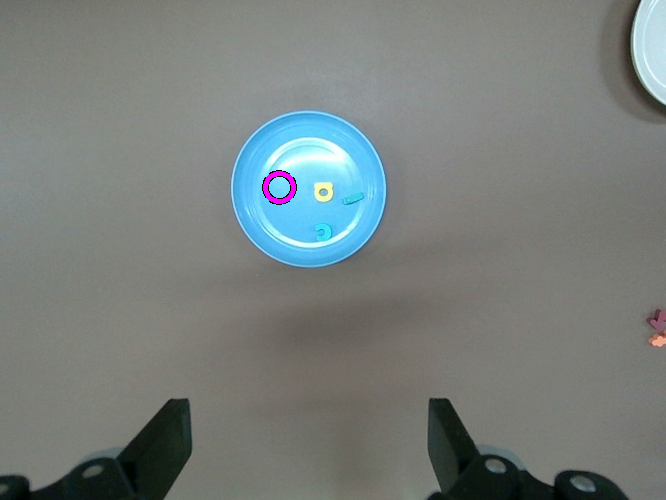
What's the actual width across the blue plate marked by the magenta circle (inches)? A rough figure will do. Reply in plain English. 8 in, roughly.
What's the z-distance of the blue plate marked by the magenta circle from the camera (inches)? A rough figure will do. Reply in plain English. Estimated at 21 in.
